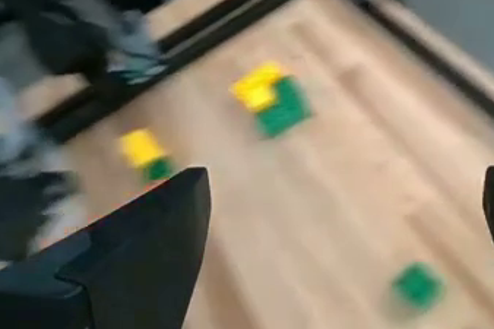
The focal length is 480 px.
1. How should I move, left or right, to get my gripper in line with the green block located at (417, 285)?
right
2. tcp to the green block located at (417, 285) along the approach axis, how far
242 millimeters
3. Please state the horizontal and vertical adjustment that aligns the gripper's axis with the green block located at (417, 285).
right 87 millimeters / down 244 millimeters
